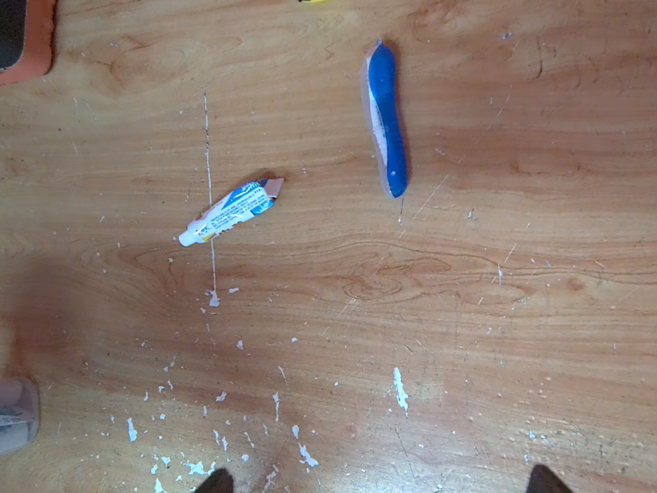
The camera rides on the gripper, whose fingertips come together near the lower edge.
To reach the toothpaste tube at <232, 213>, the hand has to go left.
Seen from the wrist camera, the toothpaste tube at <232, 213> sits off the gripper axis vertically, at 0.4 centimeters up.
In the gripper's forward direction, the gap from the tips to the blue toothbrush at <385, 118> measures 22.1 centimeters.
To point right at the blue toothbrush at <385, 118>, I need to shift 0.0 centimeters to the right and 6.9 centimeters up.
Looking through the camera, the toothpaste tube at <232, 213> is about 29.0 centimeters away.
